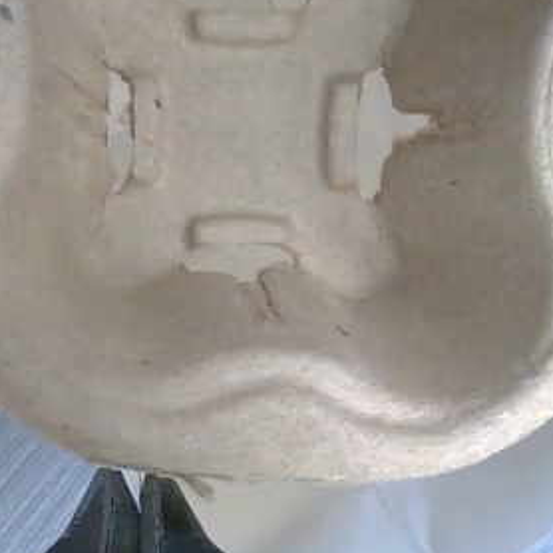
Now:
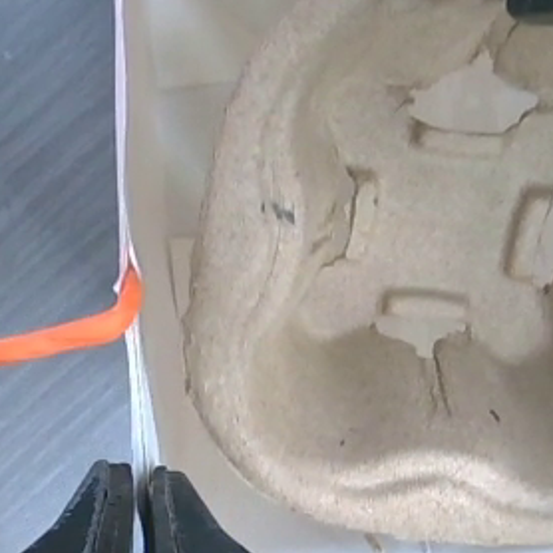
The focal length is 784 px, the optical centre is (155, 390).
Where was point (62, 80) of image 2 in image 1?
out of view
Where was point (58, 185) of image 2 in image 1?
out of view
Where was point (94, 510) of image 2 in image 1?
on the gripper
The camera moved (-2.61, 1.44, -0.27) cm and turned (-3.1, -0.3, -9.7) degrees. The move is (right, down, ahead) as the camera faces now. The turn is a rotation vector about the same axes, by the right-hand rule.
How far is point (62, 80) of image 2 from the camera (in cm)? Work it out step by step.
In image 1: out of view, so can't triangulate
Depth ~ 38.0 cm
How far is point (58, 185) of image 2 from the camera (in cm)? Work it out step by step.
In image 1: out of view, so can't triangulate
Depth ~ 38.8 cm
